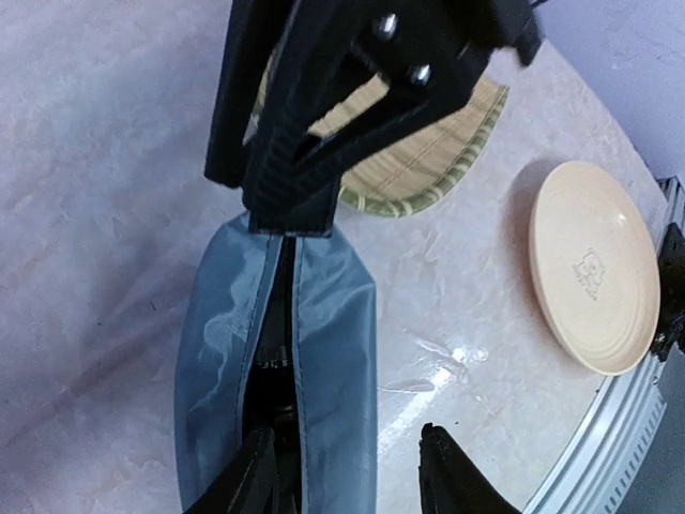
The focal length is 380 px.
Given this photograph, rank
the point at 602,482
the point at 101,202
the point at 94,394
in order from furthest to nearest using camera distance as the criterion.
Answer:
the point at 602,482, the point at 101,202, the point at 94,394

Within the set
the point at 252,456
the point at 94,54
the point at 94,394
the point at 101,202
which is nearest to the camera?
the point at 252,456

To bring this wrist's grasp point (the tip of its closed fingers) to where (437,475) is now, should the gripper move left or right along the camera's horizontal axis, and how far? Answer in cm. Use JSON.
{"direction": "right", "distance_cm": 2.1}

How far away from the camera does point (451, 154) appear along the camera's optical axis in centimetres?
25.9

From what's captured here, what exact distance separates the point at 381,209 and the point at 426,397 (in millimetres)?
127

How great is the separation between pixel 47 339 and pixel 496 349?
307 mm

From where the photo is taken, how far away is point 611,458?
0.868 ft

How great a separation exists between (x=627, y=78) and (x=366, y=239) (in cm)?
50.5

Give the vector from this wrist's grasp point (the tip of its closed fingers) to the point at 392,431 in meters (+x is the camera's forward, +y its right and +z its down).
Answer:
(0.130, 0.030, 0.060)

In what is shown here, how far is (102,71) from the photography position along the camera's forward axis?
0.231 m

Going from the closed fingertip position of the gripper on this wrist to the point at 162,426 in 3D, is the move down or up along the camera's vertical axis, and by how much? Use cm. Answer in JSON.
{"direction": "down", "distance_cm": 4.8}

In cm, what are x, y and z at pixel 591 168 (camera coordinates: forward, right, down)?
(30.9, 24.2, -8.7)

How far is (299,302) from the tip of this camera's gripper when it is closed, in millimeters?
61

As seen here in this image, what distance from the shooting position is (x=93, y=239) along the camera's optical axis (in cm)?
20.4

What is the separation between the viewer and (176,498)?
0.586ft

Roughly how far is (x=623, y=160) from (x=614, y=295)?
0.666 ft

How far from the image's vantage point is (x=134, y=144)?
225 mm

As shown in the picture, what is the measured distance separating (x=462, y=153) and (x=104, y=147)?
0.835 feet

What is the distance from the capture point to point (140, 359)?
0.196 meters

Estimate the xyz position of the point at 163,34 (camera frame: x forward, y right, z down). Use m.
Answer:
(0.253, -0.151, -0.186)

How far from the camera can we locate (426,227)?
269 millimetres

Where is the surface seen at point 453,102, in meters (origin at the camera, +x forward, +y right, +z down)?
(0.107, 0.034, -0.048)

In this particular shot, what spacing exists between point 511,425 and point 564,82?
0.403 metres

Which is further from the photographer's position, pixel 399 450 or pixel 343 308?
pixel 399 450

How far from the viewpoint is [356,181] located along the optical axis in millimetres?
238

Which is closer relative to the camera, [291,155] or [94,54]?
[291,155]

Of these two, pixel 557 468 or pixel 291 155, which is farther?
pixel 557 468
